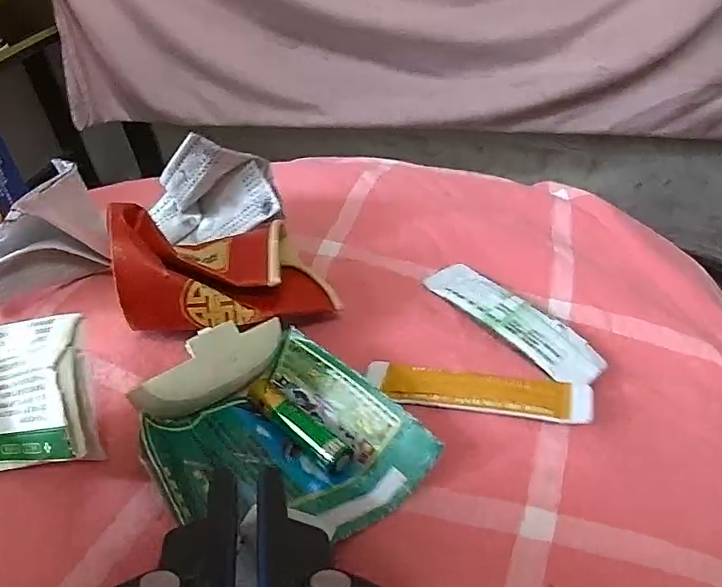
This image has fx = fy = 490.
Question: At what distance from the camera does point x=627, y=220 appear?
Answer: I'd say 23.7 cm.

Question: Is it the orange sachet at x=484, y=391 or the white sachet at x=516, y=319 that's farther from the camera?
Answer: The white sachet.

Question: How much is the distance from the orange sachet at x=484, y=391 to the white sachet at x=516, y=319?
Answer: Around 3.9 cm.

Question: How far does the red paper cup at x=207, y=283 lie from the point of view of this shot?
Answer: The red paper cup at x=207, y=283 sits about 16.4 cm away.

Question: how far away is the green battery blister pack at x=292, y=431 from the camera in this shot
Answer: That's 14.0 cm.

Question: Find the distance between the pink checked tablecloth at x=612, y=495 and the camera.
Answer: Its depth is about 12.1 cm.

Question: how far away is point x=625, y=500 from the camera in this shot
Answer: 11.9 cm.

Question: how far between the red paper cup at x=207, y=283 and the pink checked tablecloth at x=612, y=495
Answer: approx 14.8 cm

